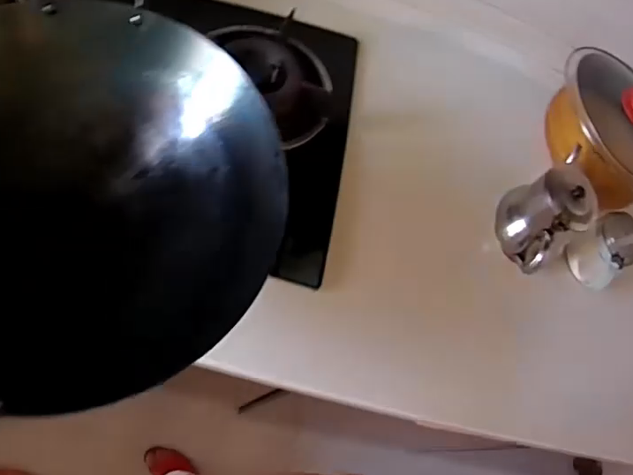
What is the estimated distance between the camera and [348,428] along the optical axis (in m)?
1.360

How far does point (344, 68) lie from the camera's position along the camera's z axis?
0.766m

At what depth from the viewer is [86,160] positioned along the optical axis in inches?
17.77

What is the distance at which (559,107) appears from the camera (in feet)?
2.516

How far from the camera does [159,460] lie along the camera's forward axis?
123.7cm

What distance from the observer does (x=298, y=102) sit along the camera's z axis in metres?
0.693

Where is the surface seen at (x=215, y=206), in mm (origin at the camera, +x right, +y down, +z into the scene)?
(-84, -27, 452)

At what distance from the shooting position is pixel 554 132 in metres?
0.784

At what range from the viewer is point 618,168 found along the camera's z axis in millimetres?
697

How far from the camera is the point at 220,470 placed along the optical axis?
4.344ft
